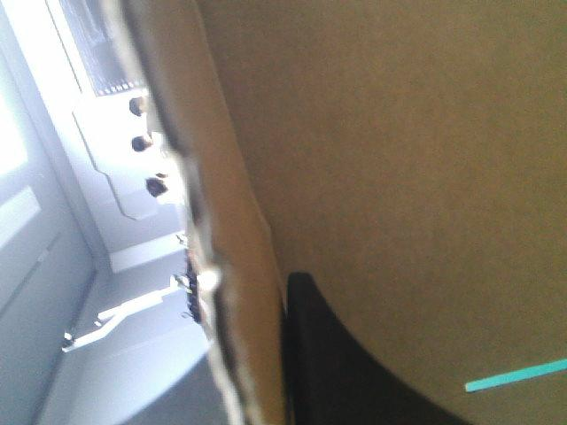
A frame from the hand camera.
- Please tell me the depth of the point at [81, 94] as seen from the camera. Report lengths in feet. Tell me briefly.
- 10.0 ft, roughly.
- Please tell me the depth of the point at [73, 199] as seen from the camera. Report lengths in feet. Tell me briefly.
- 10.1 ft, roughly.
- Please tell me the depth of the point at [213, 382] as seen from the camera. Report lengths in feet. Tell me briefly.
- 0.2 ft, roughly.
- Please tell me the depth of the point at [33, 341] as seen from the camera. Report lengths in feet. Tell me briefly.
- 7.1 ft, roughly.
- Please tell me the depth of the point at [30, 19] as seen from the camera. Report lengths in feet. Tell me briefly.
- 9.4 ft, roughly.
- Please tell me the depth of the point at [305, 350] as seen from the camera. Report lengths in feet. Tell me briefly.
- 0.3 ft, roughly.
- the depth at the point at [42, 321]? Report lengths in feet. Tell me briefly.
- 7.5 ft.
